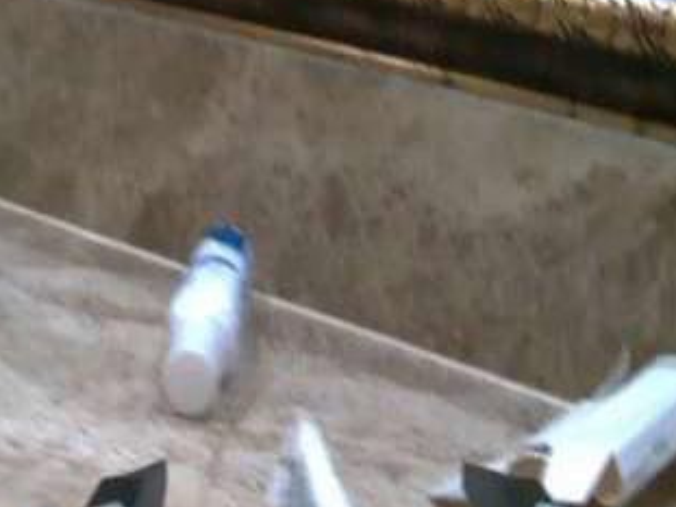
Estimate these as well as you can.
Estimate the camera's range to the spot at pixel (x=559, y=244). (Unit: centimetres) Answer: 41.7
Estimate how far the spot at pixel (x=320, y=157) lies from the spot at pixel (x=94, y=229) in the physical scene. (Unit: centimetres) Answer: 17.5
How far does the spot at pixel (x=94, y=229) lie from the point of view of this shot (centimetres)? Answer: 49.7
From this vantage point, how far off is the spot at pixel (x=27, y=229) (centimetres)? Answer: 48.0
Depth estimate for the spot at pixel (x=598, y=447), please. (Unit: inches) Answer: 11.4
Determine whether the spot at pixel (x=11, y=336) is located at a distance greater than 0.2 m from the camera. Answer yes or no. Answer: Yes.
